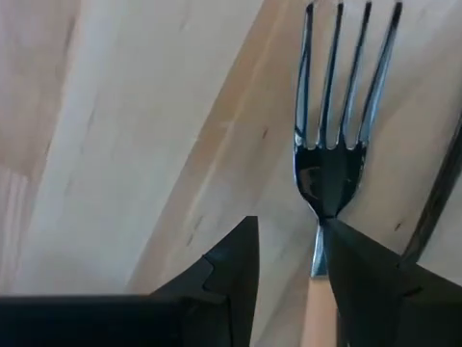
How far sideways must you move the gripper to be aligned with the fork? 1 cm to the right
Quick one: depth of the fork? 10 cm
